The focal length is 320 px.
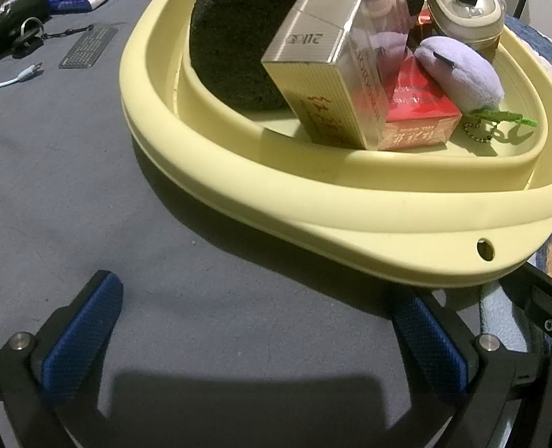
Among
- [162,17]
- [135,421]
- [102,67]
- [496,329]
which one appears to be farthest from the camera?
[102,67]

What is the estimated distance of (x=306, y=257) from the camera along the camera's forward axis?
11.4cm

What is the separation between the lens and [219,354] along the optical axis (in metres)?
0.10

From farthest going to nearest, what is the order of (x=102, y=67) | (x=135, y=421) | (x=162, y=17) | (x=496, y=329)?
(x=102, y=67)
(x=162, y=17)
(x=496, y=329)
(x=135, y=421)

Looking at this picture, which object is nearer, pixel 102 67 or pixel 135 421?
pixel 135 421

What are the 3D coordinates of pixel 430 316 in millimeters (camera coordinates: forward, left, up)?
(85, -47, -29)

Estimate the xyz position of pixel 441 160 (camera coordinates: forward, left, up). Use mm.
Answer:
(101, -60, 21)

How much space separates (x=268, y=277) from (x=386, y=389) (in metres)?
0.06

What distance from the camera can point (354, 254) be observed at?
8.4 centimetres

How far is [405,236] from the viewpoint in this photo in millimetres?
84

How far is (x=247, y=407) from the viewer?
87 millimetres

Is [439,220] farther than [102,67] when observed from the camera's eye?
No

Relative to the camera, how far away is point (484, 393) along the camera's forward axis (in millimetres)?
54

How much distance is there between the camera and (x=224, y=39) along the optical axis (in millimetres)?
108

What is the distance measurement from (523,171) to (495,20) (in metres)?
0.09

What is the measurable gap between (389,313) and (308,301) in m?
0.03

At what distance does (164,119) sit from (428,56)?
5.11 inches

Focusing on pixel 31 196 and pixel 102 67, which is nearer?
pixel 31 196

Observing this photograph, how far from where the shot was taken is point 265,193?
8.6cm

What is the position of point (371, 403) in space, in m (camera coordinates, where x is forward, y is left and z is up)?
(0.090, -0.032, -0.061)

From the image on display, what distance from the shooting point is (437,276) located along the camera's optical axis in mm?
83

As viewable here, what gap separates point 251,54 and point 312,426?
0.457 ft

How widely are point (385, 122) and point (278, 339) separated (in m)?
0.09
